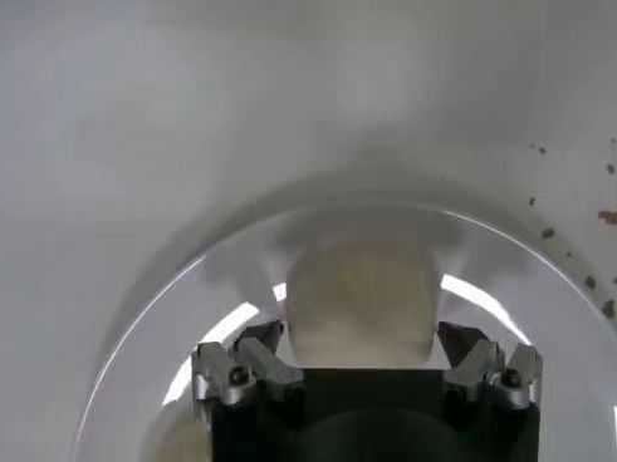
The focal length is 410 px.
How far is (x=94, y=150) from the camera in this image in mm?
249

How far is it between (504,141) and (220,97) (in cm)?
17.3

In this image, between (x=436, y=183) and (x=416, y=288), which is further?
(x=436, y=183)

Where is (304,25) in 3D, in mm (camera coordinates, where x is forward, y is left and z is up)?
(245, 2, 122)

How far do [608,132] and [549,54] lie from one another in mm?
61

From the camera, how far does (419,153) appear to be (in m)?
0.243

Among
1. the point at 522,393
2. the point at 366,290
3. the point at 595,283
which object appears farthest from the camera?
the point at 595,283

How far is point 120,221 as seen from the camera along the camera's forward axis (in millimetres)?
248

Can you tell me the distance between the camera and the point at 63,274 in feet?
0.817

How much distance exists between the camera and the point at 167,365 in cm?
22.9

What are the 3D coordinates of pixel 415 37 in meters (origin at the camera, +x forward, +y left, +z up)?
(0.243, -0.065, 0.117)

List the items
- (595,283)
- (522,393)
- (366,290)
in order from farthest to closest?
(595,283) > (366,290) > (522,393)

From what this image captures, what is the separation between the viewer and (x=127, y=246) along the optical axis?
0.248 m

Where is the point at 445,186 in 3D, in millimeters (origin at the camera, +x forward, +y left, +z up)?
(243, -83, 27)

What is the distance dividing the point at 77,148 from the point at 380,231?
18.2 centimetres

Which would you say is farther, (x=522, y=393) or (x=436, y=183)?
(x=436, y=183)

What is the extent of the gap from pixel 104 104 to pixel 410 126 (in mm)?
180

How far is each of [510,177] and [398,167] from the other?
0.227 feet

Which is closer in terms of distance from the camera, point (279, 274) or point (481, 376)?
point (481, 376)

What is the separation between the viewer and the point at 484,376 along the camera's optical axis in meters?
0.154

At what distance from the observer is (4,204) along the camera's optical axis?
0.822ft

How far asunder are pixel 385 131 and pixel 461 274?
9.5 cm

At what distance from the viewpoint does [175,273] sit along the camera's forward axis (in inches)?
9.73
